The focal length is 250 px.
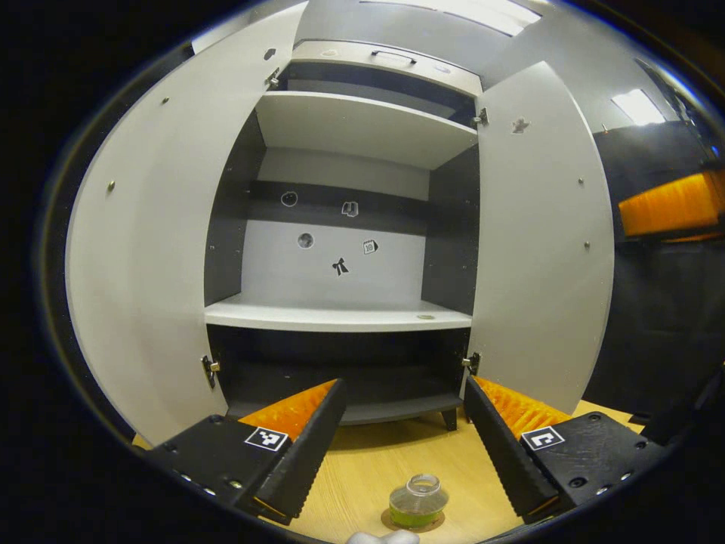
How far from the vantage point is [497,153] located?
35.6cm

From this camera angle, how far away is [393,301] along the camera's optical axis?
64.2 cm

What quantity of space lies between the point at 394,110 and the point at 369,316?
434 mm

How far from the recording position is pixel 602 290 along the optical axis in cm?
17.0

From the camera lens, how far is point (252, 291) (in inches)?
22.32

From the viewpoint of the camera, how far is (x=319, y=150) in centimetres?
56.6

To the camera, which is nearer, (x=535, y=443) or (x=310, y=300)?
(x=535, y=443)

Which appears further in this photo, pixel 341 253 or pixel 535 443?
pixel 341 253

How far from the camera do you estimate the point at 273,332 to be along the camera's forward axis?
1.859ft

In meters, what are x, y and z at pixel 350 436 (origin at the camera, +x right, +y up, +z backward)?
(-0.051, -0.407, -0.426)

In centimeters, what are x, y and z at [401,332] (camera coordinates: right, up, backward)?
(9.9, -18.4, -62.9)

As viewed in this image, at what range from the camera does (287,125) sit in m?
0.434

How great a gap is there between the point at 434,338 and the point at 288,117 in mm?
652

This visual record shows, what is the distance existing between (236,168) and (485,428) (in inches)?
19.99

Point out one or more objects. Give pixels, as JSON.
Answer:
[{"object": "round coaster", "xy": [436, 521]}, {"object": "wooden counter", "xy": [377, 461]}, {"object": "cabinet", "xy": [347, 317]}]

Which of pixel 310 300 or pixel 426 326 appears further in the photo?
pixel 310 300

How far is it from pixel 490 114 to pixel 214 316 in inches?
25.88

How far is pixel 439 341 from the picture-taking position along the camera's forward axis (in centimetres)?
51.6
